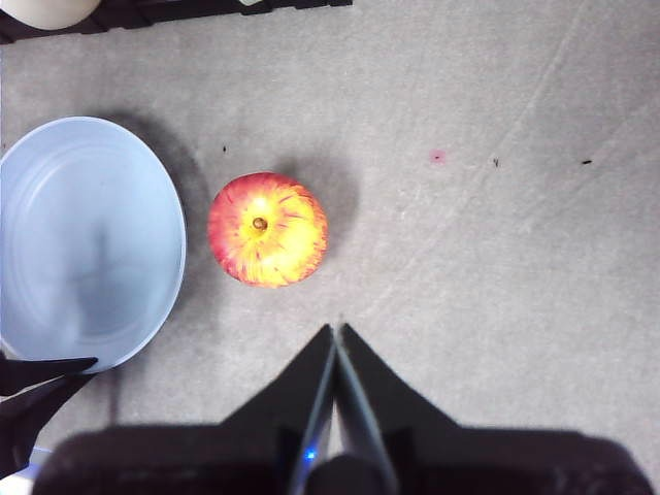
Q: How far would the fingers have to move in a straight line to touch the plate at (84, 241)?
A: About 34.1 cm.
Q: Depth reading at the apple?
A: About 28.4 cm.
Q: Could you work out how far sideways the hand must move to line up with the apple?
A: 4.2 cm to the left.
